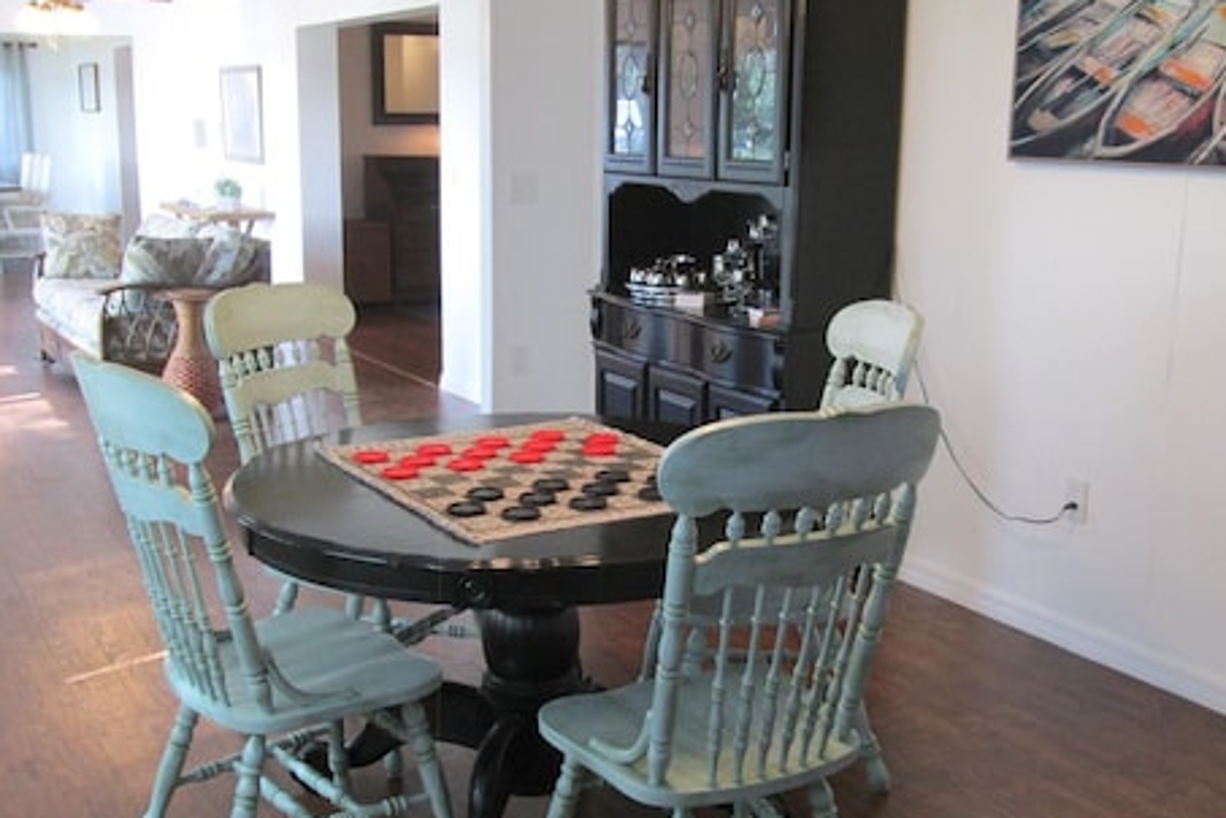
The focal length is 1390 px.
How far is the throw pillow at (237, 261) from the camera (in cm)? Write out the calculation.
Edges: (195, 276), (270, 276)
Real size ≈ 35.4 cm
Size in pixels = 270 - 195 = 75 px
Distance from the camera = focal length * real size / size in pixels = 1390 * 35.4 / 75 = 656.1 cm
